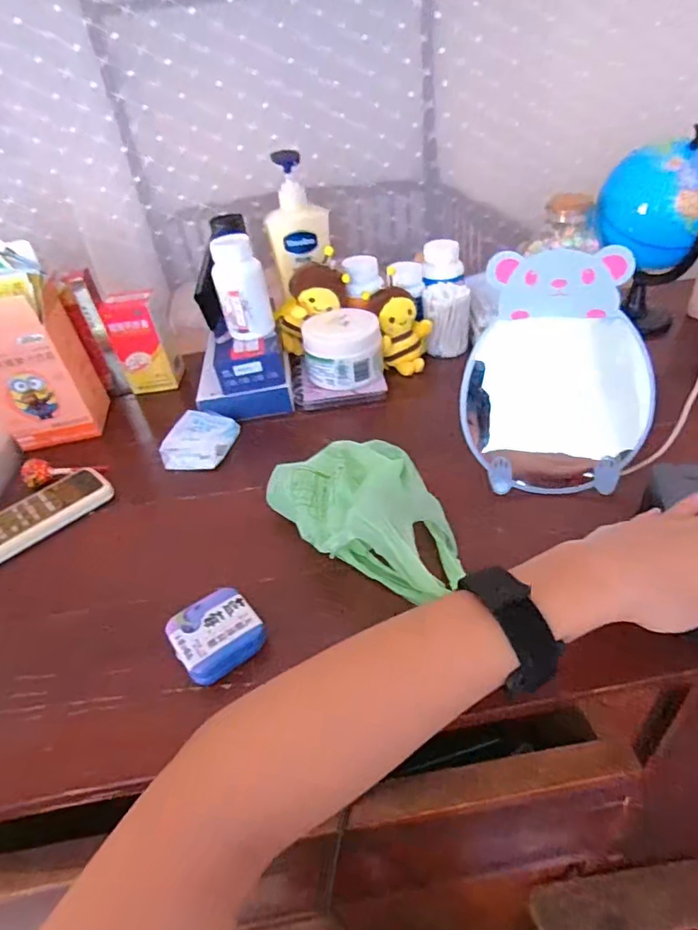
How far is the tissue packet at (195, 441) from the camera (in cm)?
54.9
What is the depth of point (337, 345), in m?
0.57
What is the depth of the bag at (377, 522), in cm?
41.5
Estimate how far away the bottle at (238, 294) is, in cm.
56.3
